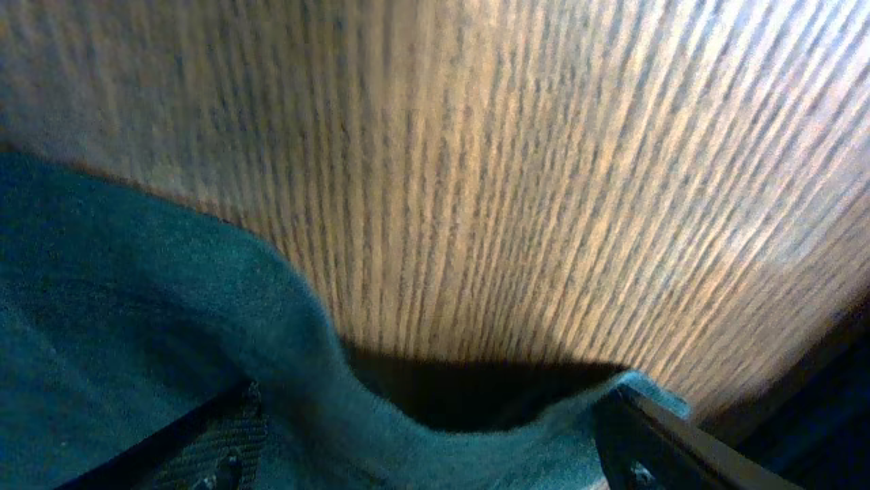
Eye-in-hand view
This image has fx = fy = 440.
Which way and how far, horizontally and vertically, to line the fingers up with the dark blue garment at x=155, y=304?
Roughly 4.9 cm left and 2.9 cm up.
